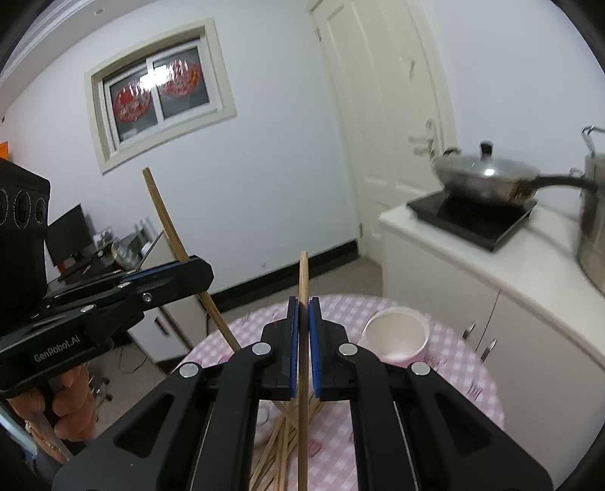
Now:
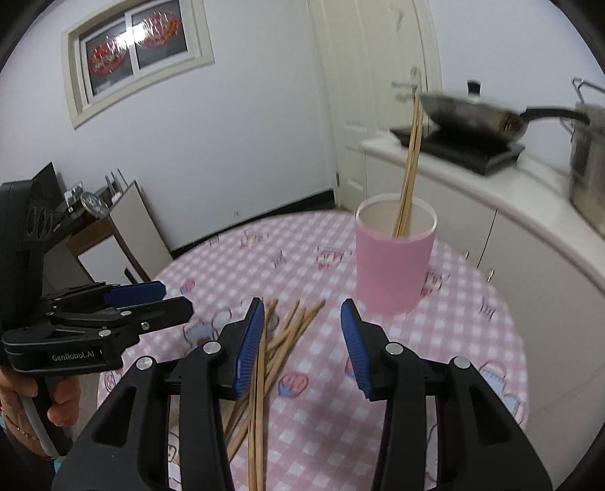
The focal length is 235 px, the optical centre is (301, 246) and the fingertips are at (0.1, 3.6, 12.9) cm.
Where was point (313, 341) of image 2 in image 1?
[327, 416]
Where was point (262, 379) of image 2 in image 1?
[287, 444]
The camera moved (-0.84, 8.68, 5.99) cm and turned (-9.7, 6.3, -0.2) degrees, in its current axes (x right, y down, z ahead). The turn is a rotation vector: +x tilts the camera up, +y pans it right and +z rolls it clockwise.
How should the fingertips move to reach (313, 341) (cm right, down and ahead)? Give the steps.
Match in image 1: (327, 416)
Lens distortion: too large to triangulate
Depth by eye ≈ 23.7 cm
Right of the camera ≈ 1.3 cm
Down from the camera ≈ 10.2 cm
Offset = (right, down, depth) - fingertips = (1.3, 10.2, 23.7) - (0.1, 3.6, 12.9) = (1.2, 6.6, 10.8) cm
Would closing now pinch that exact spot? no
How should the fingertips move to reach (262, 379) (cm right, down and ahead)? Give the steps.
Match in image 1: (287, 444)
Lens distortion: too large to triangulate
Depth by eye ≈ 19.7 cm
Right of the camera ≈ -3.7 cm
Down from the camera ≈ 12.7 cm
Offset = (right, down, depth) - fingertips = (-3.7, 12.7, 19.7) - (0.1, 3.6, 12.9) = (-3.8, 9.1, 6.8) cm
Would closing now pinch that exact spot? no
